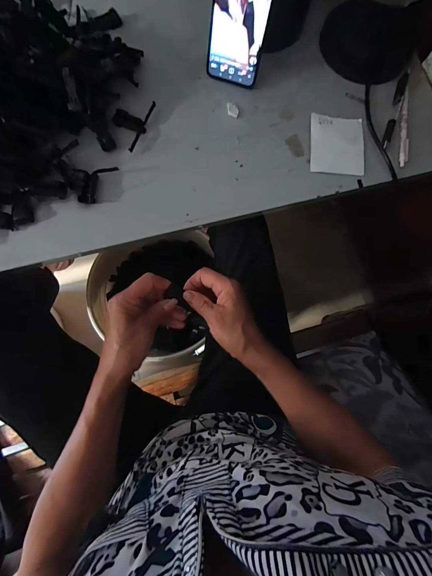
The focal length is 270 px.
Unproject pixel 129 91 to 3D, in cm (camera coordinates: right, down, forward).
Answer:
(-12.8, -29.0, 40.4)

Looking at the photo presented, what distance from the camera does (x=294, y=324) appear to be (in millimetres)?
922

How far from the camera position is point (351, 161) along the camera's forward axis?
41.5 cm

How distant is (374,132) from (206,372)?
464 millimetres

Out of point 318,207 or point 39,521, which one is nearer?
point 39,521

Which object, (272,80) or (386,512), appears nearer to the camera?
(386,512)

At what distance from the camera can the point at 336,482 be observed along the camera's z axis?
8.87 inches

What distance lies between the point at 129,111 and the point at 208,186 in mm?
159

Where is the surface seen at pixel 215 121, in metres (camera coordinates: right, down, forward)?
(-0.001, -0.255, 0.418)

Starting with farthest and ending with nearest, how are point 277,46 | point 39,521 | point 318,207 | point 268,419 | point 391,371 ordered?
point 318,207 > point 391,371 > point 277,46 > point 268,419 > point 39,521

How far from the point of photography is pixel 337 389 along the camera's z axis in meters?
0.464

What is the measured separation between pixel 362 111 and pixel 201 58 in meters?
0.270

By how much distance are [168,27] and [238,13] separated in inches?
6.10

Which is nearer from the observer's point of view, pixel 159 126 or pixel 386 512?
pixel 386 512

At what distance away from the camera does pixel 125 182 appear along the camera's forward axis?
39.7 centimetres

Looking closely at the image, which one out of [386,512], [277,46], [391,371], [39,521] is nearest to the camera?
[386,512]

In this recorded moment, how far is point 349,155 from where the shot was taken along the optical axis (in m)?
0.417

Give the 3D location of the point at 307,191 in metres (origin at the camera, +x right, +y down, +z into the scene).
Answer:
(0.137, -0.145, 0.410)

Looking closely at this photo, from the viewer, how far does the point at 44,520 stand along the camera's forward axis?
0.893ft

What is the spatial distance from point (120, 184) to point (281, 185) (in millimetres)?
236

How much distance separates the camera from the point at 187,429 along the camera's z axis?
372mm

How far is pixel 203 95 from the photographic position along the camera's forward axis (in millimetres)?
422

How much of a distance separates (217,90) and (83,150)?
0.225 m
